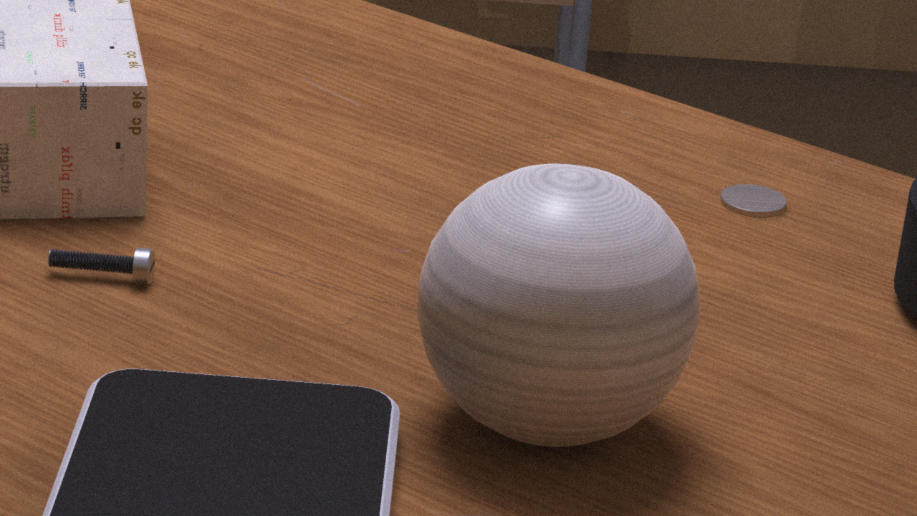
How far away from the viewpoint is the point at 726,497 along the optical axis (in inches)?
20.19

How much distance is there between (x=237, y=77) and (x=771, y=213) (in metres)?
0.18

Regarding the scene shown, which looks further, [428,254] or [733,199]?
[733,199]

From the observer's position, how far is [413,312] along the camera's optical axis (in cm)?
58.4

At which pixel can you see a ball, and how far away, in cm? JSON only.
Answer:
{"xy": [558, 304], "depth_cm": 48.9}

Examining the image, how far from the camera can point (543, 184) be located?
0.50m

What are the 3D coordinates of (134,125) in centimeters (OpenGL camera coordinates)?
(-8.8, 3.6, -61.0)

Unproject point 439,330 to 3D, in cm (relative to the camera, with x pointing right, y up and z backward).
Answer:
(-0.4, -1.6, -50.5)

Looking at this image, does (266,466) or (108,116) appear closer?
(266,466)

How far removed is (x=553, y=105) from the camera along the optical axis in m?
0.72

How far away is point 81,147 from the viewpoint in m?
0.61

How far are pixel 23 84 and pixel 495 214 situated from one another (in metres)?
0.16

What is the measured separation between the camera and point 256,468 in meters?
0.49

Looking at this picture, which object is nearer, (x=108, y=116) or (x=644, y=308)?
(x=644, y=308)

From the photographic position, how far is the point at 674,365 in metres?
0.51

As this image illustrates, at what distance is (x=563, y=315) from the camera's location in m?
0.49

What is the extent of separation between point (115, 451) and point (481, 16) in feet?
7.94

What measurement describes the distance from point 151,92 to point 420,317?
0.723 feet
